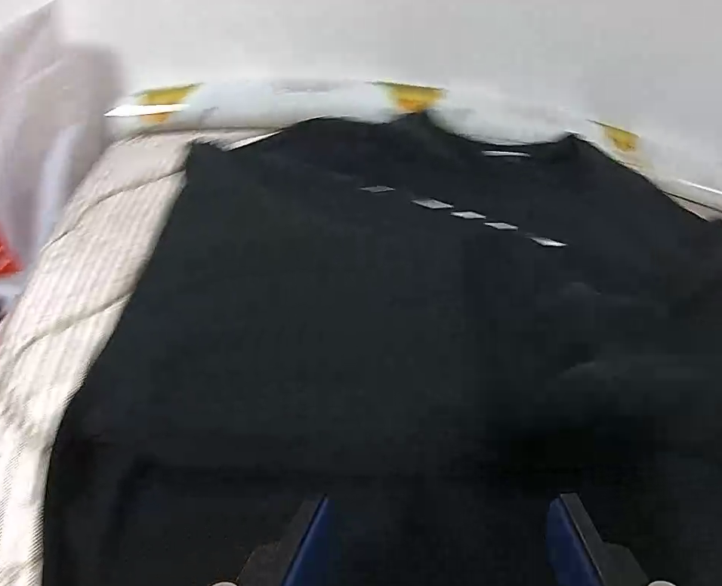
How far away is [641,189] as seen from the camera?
15.76 inches

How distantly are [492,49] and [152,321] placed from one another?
41.0cm

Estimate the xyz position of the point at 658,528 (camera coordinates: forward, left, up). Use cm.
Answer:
(16.5, -13.9, -10.8)

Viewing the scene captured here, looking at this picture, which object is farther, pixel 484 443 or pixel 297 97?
pixel 297 97

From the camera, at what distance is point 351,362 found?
0.216 m

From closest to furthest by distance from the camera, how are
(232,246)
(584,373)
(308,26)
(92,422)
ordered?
1. (92,422)
2. (584,373)
3. (232,246)
4. (308,26)

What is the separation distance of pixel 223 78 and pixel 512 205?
31.3 cm

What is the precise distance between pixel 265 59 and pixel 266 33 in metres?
0.028

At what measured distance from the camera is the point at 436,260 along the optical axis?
10.95 inches

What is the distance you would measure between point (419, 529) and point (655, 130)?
1.797 feet

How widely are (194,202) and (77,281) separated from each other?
0.095 meters

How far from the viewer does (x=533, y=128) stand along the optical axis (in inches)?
17.18

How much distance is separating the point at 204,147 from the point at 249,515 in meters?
0.264

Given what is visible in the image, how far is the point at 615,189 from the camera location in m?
0.388

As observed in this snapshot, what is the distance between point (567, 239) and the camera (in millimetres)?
320

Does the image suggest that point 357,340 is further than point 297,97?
No

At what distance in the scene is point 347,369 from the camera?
213mm

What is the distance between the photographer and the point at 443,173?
14.08 inches

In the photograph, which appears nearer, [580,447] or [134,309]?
[580,447]

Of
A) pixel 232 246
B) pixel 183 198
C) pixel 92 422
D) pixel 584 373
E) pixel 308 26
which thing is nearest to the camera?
pixel 92 422

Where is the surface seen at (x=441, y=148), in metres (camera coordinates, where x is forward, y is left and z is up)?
(0.373, -0.063, 0.123)

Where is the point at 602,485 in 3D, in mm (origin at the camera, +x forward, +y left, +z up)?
(182, -113, -89)

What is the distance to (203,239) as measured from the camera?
0.262 metres
